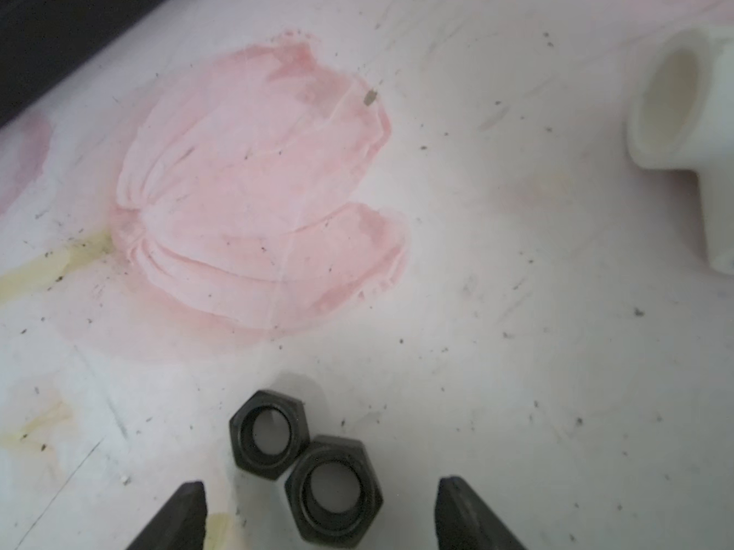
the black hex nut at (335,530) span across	2.4 cm
